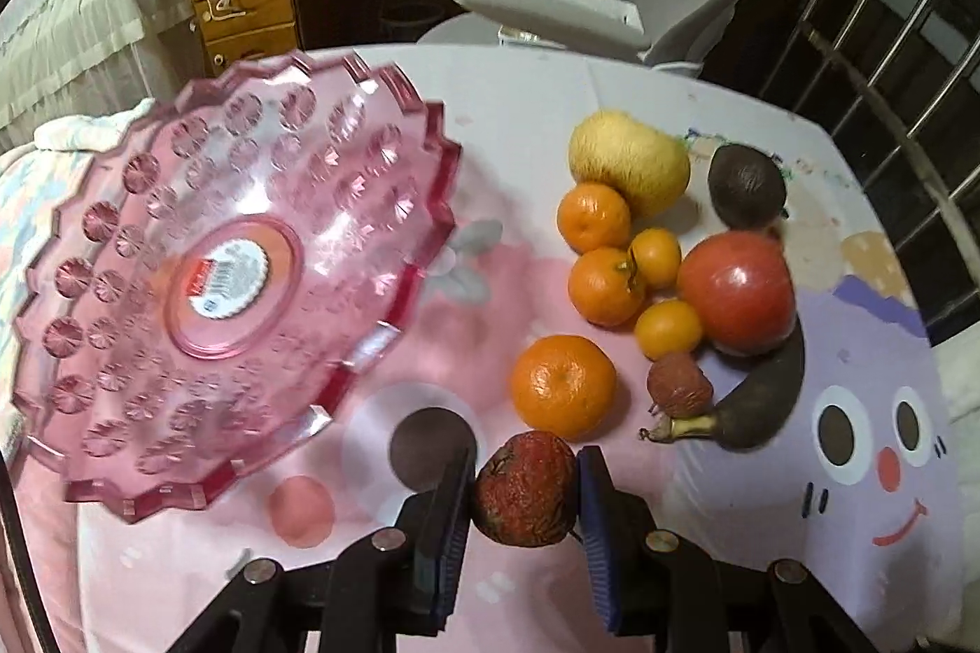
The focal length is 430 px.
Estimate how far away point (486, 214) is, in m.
0.25
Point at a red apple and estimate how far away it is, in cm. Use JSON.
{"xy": [737, 290], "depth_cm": 18.0}
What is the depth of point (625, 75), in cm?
34.5
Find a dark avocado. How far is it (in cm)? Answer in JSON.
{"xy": [746, 187], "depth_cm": 23.4}
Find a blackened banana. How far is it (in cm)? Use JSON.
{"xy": [752, 409], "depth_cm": 19.5}
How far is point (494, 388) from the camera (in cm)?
20.8
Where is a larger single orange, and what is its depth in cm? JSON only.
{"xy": [563, 385], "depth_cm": 17.7}
